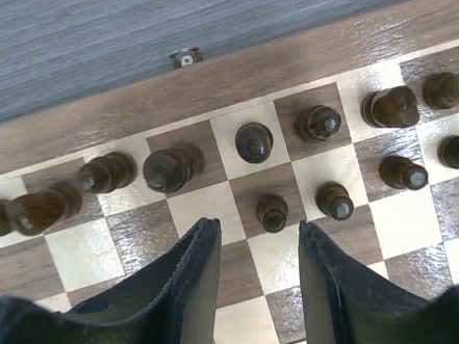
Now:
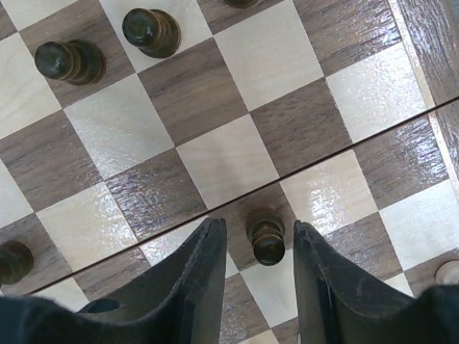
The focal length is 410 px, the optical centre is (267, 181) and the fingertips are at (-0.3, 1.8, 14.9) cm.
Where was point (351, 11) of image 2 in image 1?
out of view
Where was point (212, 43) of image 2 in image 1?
[367, 208]
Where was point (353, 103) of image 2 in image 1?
out of view
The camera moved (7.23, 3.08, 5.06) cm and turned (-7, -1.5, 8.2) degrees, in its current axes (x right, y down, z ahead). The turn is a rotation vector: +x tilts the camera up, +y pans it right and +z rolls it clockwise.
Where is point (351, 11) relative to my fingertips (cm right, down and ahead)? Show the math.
In image 1: out of view, so can't triangulate
Depth ≈ 14.4 cm
Right of the camera = (x - centre x) * depth / focal length = (351 - 267) * 14.4 / 410 = 3.0 cm
Down from the camera = (y - centre y) * depth / focal length = (11 - 181) * 14.4 / 410 = -6.0 cm
Offset = (right, down, depth) - fingertips = (3.0, -6.0, 14.4) - (-0.3, 1.8, 14.9) = (3.3, -7.8, -0.5) cm
Between the fingers? no
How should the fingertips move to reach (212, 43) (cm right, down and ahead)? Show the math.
In image 1: (367, 208)
Lens distortion: small
Without the rotation = (367, 208) rotated by (7, 1.5, -8.2) degrees = (378, 143)
Disparity in x = 378 - 212 = 166 px
Pixels from centre = 378 - 267 = 111 px
Depth = (focal length * move right - pixels from centre * move ahead) / disparity = (410 * 7.23 - 111 * 5.06) / 166 = (2964.3 - 561.66) / 166 = 2402.64 / 166 = 14.5 cm
Right of the camera = (x - centre x) * depth / focal length = (212 - 267) * 14.5 / 410 = -1.9 cm
Down from the camera = (y - centre y) * depth / focal length = (43 - 181) * 14.5 / 410 = -4.9 cm
Offset = (right, down, depth) - fingertips = (-1.9, -4.9, 14.5) - (-0.3, 1.8, 14.9) = (-1.6, -6.7, -0.4) cm
Between the fingers? no
